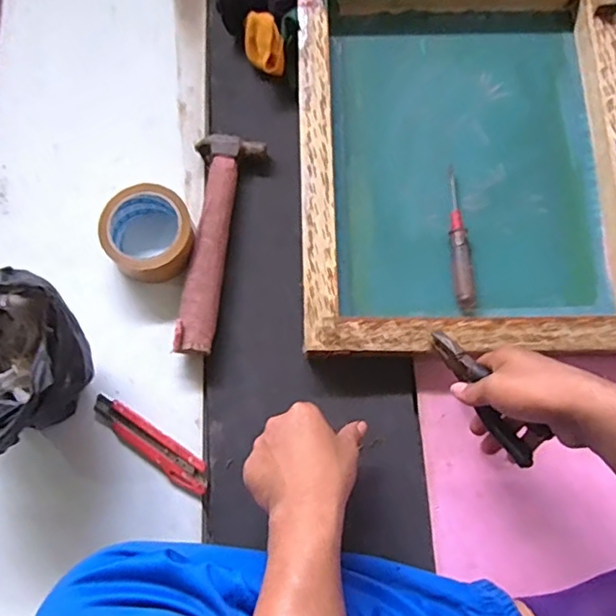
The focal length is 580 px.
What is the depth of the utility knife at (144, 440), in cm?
61.2
